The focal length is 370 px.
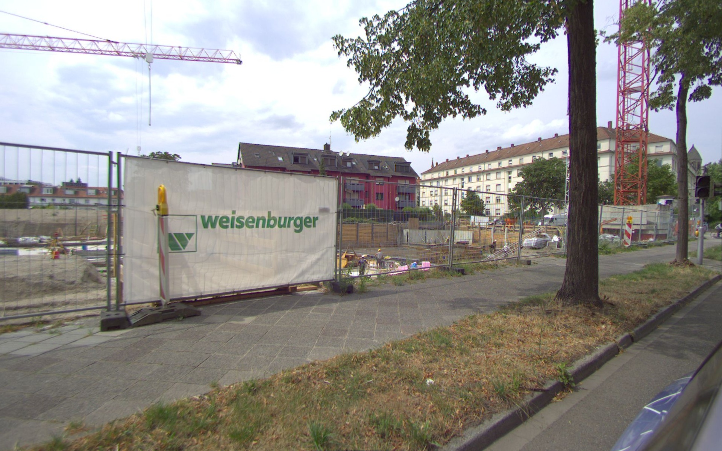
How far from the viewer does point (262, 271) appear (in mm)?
5780

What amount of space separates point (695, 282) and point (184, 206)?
1056cm

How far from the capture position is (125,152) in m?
4.56

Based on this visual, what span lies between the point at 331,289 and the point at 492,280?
15510mm

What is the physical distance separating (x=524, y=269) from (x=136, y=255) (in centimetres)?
846

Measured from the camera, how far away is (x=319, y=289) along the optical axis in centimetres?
2232

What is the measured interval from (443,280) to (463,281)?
1.30ft

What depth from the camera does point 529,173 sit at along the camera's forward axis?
5566 centimetres

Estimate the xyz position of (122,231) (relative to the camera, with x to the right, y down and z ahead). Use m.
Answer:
(-2.82, 0.12, 4.51)

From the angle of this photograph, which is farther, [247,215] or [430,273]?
[430,273]

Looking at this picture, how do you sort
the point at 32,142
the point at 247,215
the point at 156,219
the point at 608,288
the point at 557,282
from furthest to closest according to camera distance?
the point at 557,282 → the point at 608,288 → the point at 247,215 → the point at 156,219 → the point at 32,142

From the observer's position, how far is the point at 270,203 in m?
5.85

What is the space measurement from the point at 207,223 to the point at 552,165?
5540cm

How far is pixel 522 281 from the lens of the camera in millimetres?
7782

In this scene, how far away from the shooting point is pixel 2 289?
19.2 m

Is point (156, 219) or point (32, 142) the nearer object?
point (32, 142)

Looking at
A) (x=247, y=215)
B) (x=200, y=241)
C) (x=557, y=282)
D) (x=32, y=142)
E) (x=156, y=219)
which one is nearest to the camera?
(x=32, y=142)

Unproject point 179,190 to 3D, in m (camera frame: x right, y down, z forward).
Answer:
(-2.35, -0.39, 4.96)

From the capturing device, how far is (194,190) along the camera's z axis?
508cm

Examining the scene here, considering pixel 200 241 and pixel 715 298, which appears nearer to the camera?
pixel 200 241

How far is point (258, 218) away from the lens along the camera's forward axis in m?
5.72

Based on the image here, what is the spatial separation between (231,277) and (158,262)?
3.29 feet

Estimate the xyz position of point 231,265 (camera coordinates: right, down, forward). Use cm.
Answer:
(-181, 62, 544)
